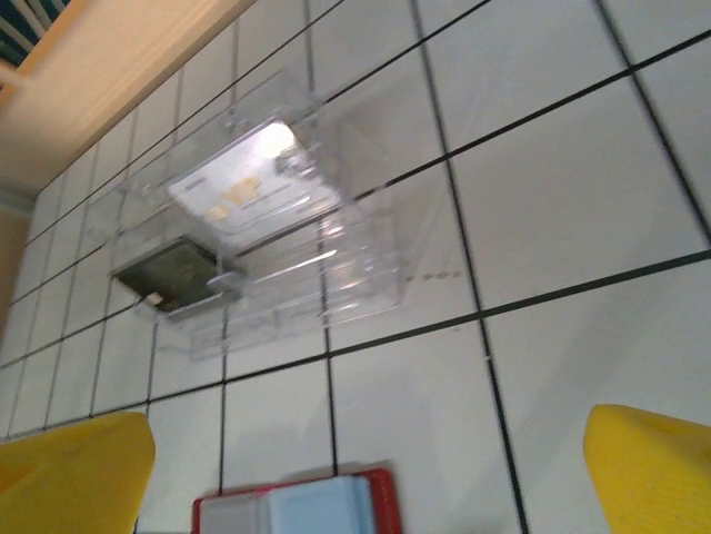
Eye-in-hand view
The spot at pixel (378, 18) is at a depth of 0.339 meters.
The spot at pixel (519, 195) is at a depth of 0.229 meters.
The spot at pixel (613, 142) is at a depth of 0.209 meters.
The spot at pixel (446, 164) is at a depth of 0.262 meters.
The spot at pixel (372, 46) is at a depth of 0.334 meters.
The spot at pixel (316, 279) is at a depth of 0.297 meters.
